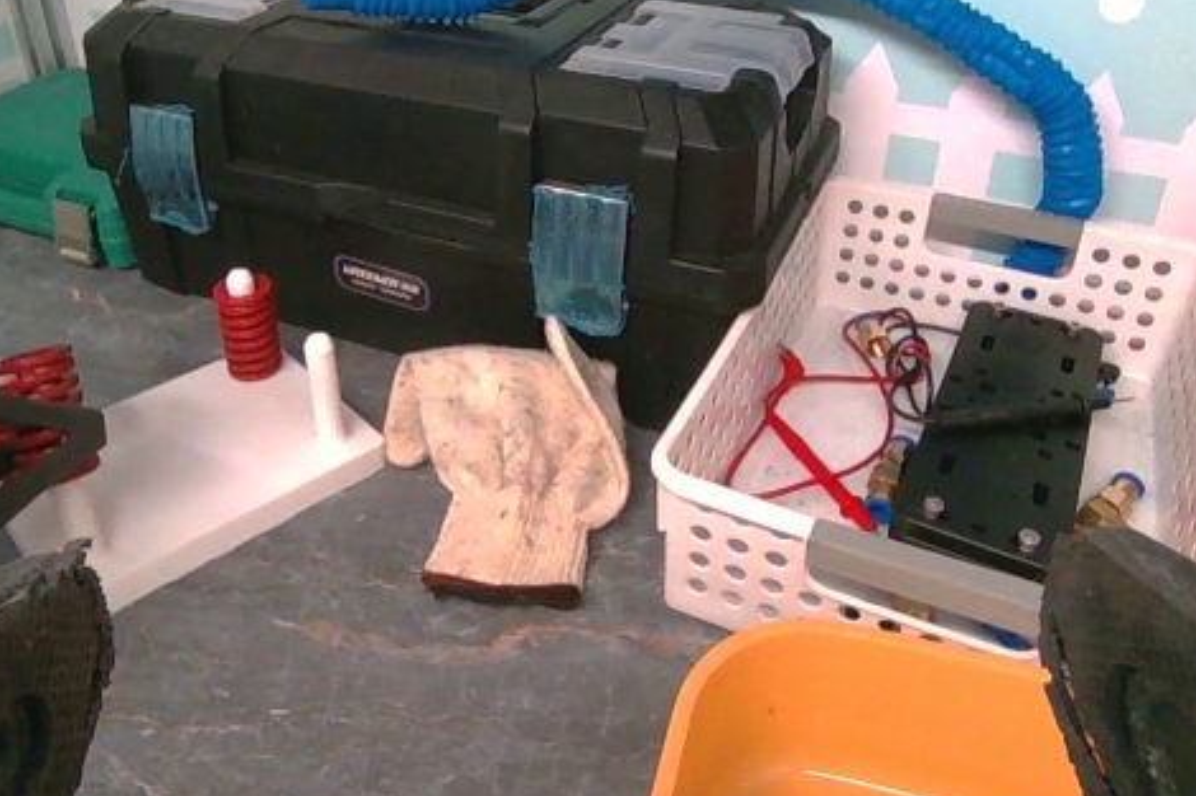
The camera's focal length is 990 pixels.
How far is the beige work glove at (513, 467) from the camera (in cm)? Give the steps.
Real size ≈ 12.1 cm
Opposite edges: (484, 347), (546, 604)
Size in pixels = √((546 − 484)² + (604 − 347)²) = 264 px
Depth = focal length × real size ÷ size in pixels = 990 × 12.1 ÷ 264 = 45.4 cm
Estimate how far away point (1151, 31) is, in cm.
50.2
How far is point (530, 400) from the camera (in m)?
0.457
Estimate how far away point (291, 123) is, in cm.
50.5
